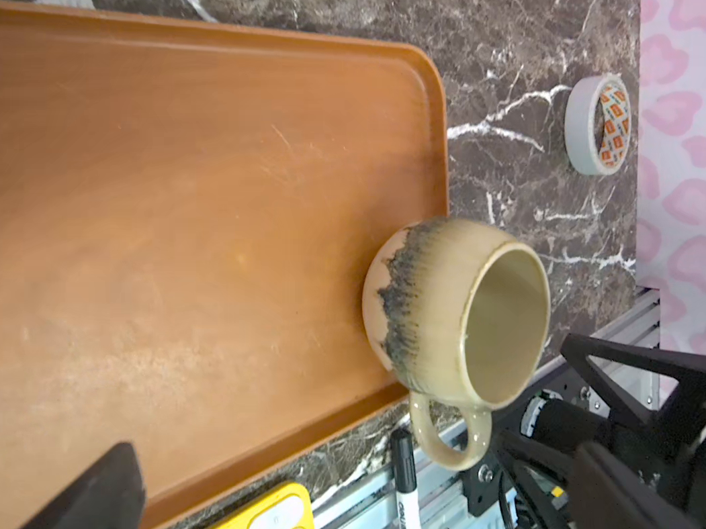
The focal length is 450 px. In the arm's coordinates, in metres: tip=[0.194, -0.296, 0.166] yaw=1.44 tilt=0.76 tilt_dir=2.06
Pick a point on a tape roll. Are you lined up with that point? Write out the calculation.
Tape roll: at (598, 92)
Spot straight below the gripper: (146, 310)
Offset right in the picture ~ 0.395 m
Offset up in the picture ~ 0.138 m
Picture right, in the arm's axes = (cos(yaw), sin(yaw)) = (cos(1.44), sin(1.44)) = (0.130, 0.991)
Picture up, in the arm's axes = (-sin(yaw), cos(yaw)) = (-0.991, 0.130)
Move = offset right * picture right + offset up * picture up = 0.395 * (0.130, 0.991) + 0.138 * (-0.991, 0.130) = (-0.085, 0.409) m
New position = tip + move = (0.194, -0.296) + (-0.085, 0.409) = (0.109, 0.113) m
Length of the move = sqrt((-0.085)**2 + 0.409**2) = 0.418 m
Lined up (within 0.02 m)? 0.418 >= 0.02, so no
